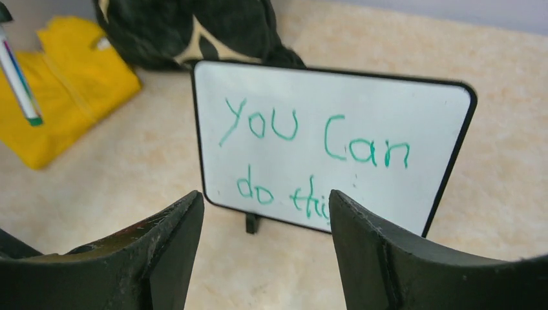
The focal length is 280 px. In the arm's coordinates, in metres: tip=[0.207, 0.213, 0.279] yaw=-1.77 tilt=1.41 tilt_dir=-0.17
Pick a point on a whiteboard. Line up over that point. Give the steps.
Whiteboard: pixel (309, 132)
Spot straight below the gripper: (294, 272)
Error right in the image ≈ 0.028 m
Error up in the image ≈ 0.128 m
Image right, in the arm's axes = (cos(yaw), sin(yaw)) = (cos(-1.77), sin(-1.77)) = (-0.198, -0.980)
Image up, in the arm's axes = (-sin(yaw), cos(yaw)) = (0.980, -0.198)
Move = error right * image right + error up * image up = 0.028 * (-0.198, -0.980) + 0.128 * (0.980, -0.198) = (0.120, -0.053) m
Goal = tip + move = (0.207, 0.213) + (0.120, -0.053) = (0.327, 0.160) m
Length of the move = sqrt(0.120^2 + (-0.053)^2) = 0.131 m
Lined up before the move (within 0.02 m)? 0.131 >= 0.02, so no
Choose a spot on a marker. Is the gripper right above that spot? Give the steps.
Marker: pixel (17, 82)
Spot straight below the gripper: (294, 272)
Error right in the image ≈ -0.185 m
Error up in the image ≈ 0.092 m
Image right, in the arm's axes = (cos(yaw), sin(yaw)) = (cos(-1.77), sin(-1.77)) = (-0.198, -0.980)
Image up, in the arm's axes = (-sin(yaw), cos(yaw)) = (0.980, -0.198)
Move = error right * image right + error up * image up = -0.185 * (-0.198, -0.980) + 0.092 * (0.980, -0.198) = (0.127, 0.163) m
Goal = tip + move = (0.207, 0.213) + (0.127, 0.163) = (0.334, 0.376) m
Length of the move = sqrt(0.127^2 + 0.163^2) = 0.207 m
Lined up (within 0.02 m)? 0.207 >= 0.02, so no
